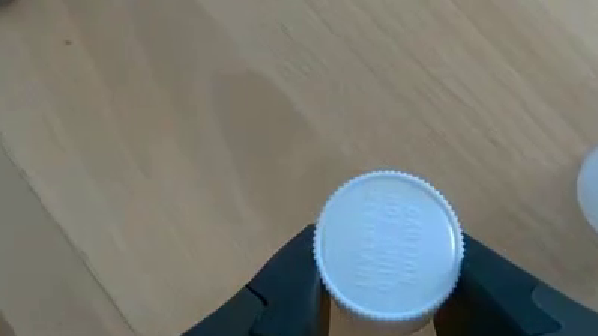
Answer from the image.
camera-to-point at (140,323) distance:
14.7 cm.
camera depth of the point at (200,62):
16.2 cm.
camera range to the point at (490,63):
15.2 cm.
the point at (431,9) to the point at (200,62) straight line:
7.8 cm.
lens-to-point at (431,9) distance:
15.8 cm.
viewer distance to the point at (283,171):
15.2 cm.
